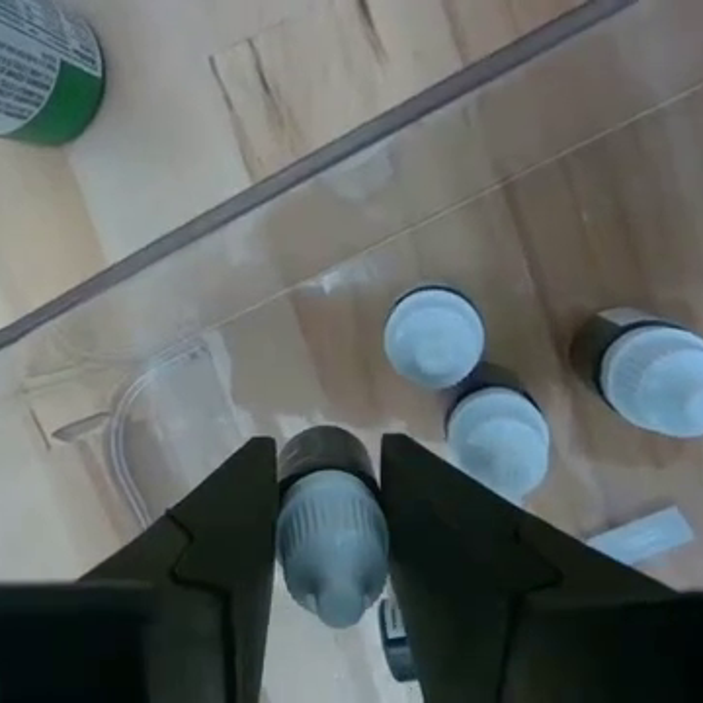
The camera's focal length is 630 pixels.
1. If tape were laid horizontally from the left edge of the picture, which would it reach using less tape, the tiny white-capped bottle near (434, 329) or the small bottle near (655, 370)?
the tiny white-capped bottle
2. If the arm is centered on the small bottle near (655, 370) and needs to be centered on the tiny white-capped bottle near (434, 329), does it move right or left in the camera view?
left
